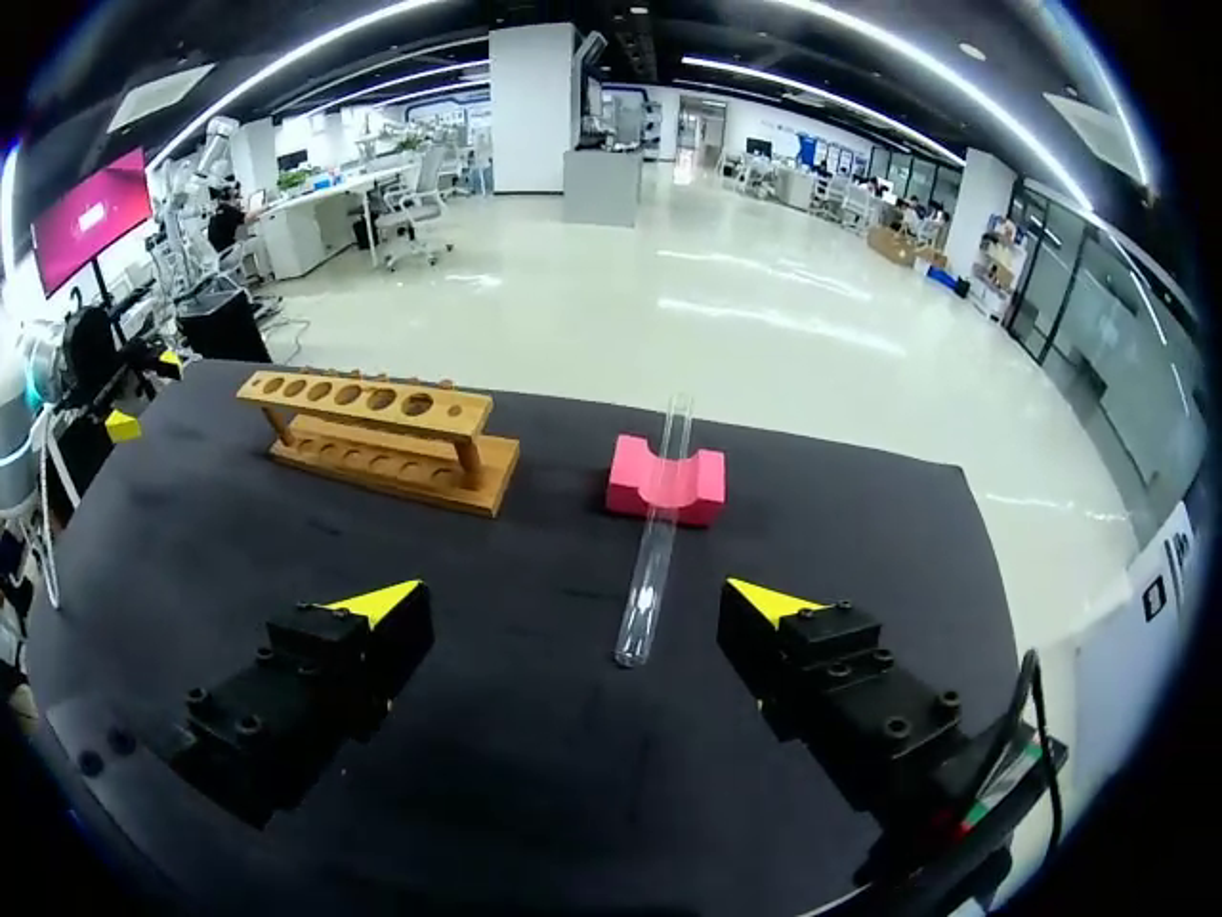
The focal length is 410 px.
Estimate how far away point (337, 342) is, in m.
1.89
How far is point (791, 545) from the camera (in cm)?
27.1
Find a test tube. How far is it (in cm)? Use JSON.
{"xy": [642, 610], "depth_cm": 23.6}
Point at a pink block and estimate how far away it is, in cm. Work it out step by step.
Position in the image: (694, 495)
Endpoints: (612, 472), (725, 491)
Apparent size = sqrt((725 - 612)^2 + (491 - 472)^2) = 115 px
Actual size ≈ 7.8 cm
Distance = focal length * actual size / apparent size = 410 * 7.8 / 115 = 27.8 cm
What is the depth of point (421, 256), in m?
2.76
